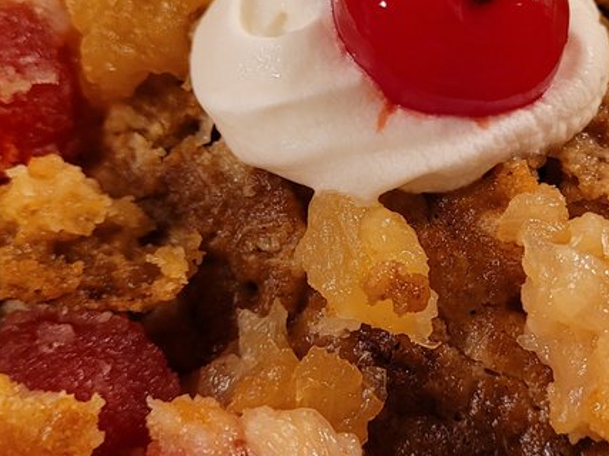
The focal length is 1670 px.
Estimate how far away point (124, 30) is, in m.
0.174
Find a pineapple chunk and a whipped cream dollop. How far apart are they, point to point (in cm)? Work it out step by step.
Pineapple chunk: at (367, 265), depth ≈ 15.8 cm
Whipped cream dollop: at (328, 90), depth ≈ 16.2 cm
Gap across the image ≈ 1.7 cm
Depth gap = 16.2 - 15.8 = 0.4 cm
Straight-line distance = √(gap across the image² + depth gap²) = √(1.7² + 0.4²) = 1.7 cm
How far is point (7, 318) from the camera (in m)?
0.171
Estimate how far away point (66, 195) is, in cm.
16.8
